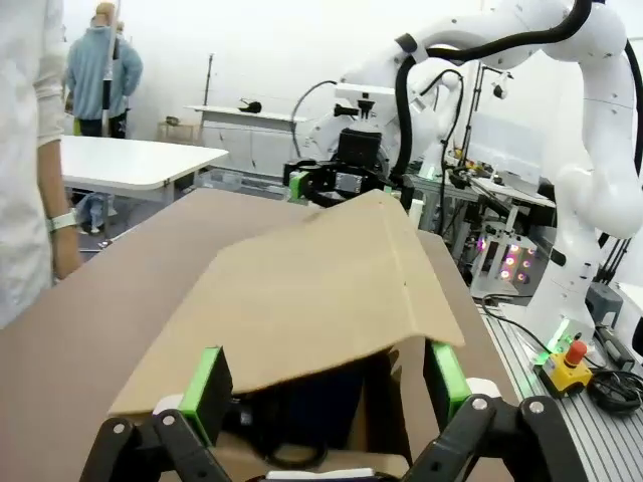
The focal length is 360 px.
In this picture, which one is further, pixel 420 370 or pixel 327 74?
pixel 327 74

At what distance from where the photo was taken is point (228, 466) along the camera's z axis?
0.579 ft

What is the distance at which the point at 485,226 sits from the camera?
2.417m

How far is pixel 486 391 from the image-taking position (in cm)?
10.2

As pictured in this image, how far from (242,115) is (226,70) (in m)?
0.920

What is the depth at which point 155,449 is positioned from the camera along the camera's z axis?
90 millimetres

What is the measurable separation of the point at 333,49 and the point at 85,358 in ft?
12.633

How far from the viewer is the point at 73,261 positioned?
1.770ft

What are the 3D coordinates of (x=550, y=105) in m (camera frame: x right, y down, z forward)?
(2.483, -1.528, 3.223)

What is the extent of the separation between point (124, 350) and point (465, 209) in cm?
235.2

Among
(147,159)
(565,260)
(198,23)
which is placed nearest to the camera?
(565,260)

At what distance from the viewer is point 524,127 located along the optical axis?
205.6cm

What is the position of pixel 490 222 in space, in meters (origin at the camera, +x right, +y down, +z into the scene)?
(1.211, -0.171, 2.426)

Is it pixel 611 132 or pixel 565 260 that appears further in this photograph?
pixel 565 260

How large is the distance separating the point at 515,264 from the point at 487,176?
27.19 inches

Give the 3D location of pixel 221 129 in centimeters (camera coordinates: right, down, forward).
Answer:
(-104.1, -121.6, 355.7)

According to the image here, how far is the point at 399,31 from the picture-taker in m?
3.350

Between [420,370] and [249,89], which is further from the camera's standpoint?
[249,89]

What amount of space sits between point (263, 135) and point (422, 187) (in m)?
2.014

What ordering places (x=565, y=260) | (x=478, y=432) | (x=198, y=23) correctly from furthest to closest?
(x=198, y=23) > (x=565, y=260) > (x=478, y=432)

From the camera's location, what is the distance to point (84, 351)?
0.309 metres

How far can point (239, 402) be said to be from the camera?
197mm
